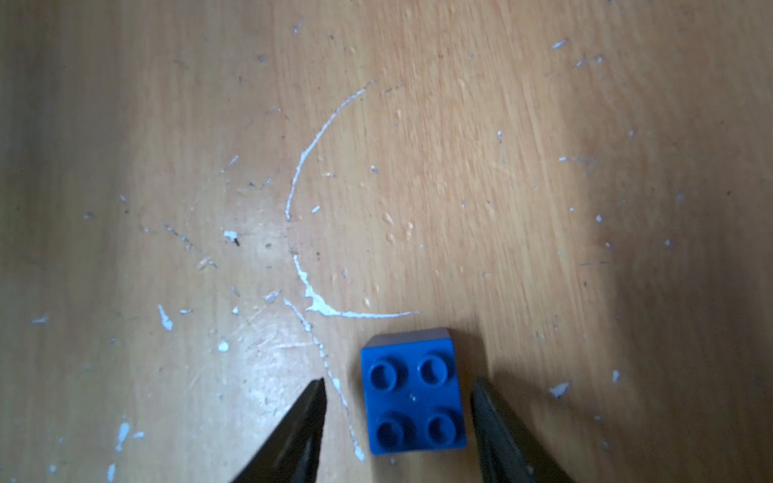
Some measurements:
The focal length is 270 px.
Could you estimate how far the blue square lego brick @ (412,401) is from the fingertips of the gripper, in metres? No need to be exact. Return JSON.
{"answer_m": 0.01}
